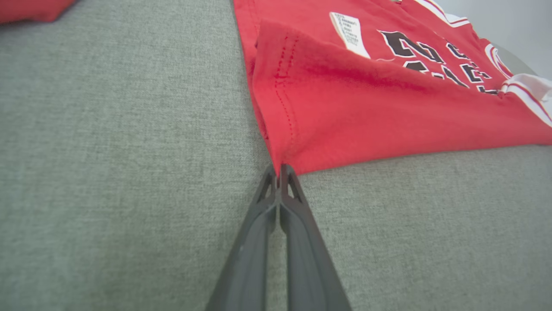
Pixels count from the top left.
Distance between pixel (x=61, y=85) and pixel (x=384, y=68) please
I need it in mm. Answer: around 184 millimetres
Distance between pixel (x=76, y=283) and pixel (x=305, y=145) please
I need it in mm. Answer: around 109 millimetres
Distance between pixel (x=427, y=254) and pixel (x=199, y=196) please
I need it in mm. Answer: around 125 millimetres
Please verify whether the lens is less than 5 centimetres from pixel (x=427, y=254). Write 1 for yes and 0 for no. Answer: 0
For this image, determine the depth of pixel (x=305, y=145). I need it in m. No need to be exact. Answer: around 0.11 metres
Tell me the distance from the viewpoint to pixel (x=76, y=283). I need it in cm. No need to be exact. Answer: around 7 centimetres
